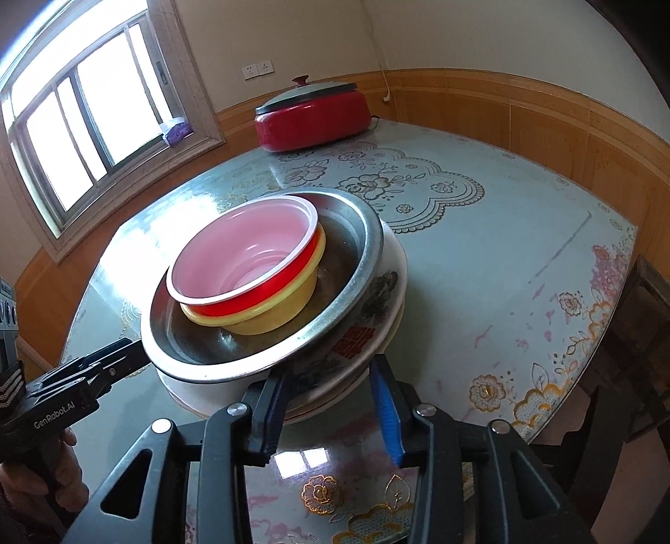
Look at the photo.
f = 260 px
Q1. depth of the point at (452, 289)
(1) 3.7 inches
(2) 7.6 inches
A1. (2)

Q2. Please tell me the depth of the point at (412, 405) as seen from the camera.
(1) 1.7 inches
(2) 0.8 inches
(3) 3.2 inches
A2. (3)

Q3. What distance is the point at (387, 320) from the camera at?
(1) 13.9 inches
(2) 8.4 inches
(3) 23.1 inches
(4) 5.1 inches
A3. (4)

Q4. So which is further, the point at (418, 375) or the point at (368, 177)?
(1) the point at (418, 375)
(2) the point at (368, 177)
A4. (2)

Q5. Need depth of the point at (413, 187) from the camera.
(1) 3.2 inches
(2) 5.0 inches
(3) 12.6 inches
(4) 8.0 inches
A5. (3)

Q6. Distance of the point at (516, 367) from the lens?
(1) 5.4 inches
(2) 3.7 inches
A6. (1)

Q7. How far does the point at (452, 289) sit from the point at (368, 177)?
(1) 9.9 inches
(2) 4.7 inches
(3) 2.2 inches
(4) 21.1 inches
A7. (1)

